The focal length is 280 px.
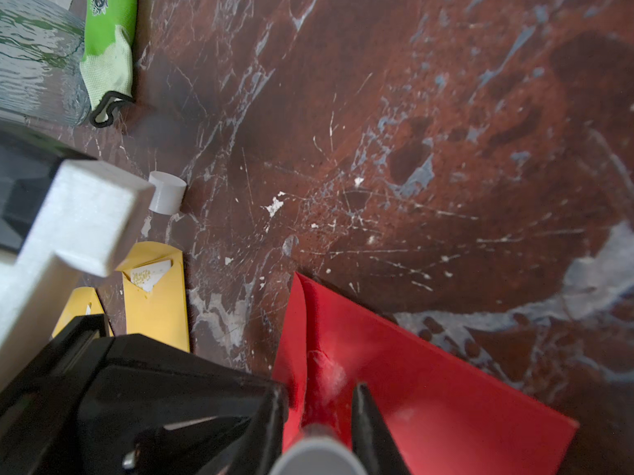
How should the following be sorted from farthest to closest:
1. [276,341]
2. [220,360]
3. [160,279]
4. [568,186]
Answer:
[160,279] > [220,360] > [276,341] > [568,186]

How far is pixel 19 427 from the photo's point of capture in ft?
0.27

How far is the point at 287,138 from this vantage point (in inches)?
5.92

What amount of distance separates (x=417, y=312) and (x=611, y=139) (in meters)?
0.07

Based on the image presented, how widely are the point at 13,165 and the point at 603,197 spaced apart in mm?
165

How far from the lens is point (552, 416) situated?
0.08 metres

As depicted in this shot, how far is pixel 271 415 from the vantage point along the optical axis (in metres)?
0.08

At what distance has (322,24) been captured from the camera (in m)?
0.14

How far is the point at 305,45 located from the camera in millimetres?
144

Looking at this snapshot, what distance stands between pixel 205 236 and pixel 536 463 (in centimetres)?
19.1

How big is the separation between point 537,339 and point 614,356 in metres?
0.02

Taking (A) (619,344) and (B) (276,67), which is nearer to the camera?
(A) (619,344)

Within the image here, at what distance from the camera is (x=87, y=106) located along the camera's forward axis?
1.121 ft

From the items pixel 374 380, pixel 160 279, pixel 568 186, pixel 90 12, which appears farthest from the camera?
pixel 90 12

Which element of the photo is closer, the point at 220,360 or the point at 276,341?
the point at 276,341

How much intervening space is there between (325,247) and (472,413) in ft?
0.27

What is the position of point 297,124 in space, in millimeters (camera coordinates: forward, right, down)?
(147, -11, -56)

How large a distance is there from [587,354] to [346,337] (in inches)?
3.10

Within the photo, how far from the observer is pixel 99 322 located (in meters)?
0.14

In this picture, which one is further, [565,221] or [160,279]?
[160,279]

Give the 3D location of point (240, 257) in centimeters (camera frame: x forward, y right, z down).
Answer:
(17.0, -4.7, 1.2)

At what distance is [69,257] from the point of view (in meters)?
0.08

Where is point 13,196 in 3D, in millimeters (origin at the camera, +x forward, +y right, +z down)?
(76, -84, -11)
